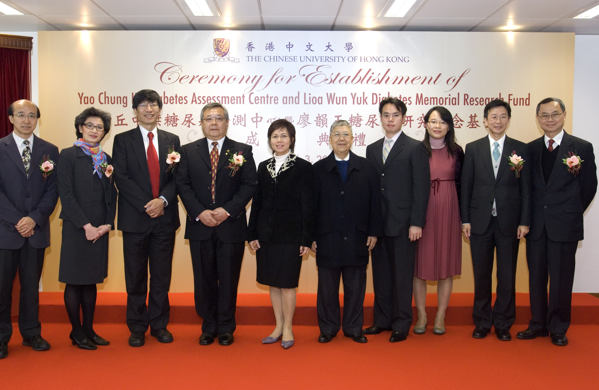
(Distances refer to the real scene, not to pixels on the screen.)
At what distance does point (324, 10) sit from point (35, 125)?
113 inches

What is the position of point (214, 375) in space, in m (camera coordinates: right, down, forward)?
(-0.59, 1.23, 2.99)

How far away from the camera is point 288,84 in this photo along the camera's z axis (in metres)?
4.88

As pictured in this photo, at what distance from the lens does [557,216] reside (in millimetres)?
3627

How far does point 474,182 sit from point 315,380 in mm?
2076

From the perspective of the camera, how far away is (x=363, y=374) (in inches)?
120

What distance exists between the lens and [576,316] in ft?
14.0

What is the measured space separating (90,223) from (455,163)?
3.01 metres

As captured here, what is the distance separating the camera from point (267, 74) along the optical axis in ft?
16.0

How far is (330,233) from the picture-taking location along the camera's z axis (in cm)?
352

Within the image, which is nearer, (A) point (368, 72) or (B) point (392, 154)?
(B) point (392, 154)

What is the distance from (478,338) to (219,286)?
87.2 inches

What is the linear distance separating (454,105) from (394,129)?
5.31ft

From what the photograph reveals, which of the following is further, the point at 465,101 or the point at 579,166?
the point at 465,101

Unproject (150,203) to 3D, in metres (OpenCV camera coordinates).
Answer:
(-1.16, 0.06, 3.39)

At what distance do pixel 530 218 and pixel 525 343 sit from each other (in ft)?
3.37

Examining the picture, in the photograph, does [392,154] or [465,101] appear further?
[465,101]

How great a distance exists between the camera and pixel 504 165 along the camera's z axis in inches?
144

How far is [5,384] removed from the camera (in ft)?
9.28

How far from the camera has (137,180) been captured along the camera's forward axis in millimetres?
3461

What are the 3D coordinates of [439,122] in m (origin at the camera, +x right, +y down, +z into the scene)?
(1.15, -0.59, 3.65)
